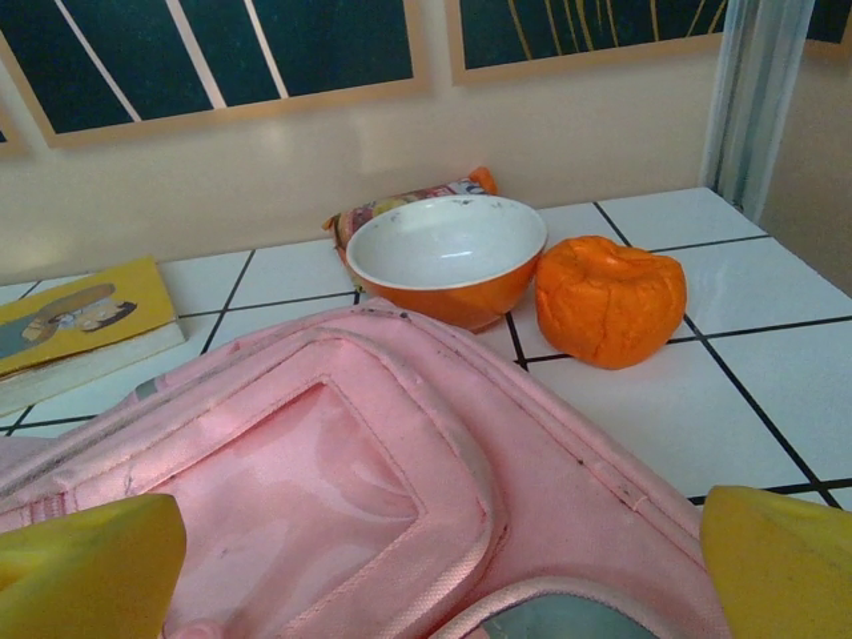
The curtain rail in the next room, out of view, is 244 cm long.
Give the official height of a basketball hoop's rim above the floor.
A regulation basketball rim is 10 feet, or about 3.05 metres, above the floor.
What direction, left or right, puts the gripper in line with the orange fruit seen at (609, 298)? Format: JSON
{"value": "right"}
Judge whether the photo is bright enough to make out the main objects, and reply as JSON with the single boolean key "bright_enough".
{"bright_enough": true}
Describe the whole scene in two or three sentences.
A pink bag lies in the foreground on a white tiled surface with dark grout lines, between two yellow gripper fingers. Behind it are a yellow book, an orange bowl with a white inside, a colourful packet and a lumpy orange object shaped like a pumpkin. Dark framed pictures hang on the pale wall at the back.
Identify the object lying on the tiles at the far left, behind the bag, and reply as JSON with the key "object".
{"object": "yellow book"}
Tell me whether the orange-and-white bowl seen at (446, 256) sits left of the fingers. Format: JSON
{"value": false}
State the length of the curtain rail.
The curtain rail is 244 cm long.
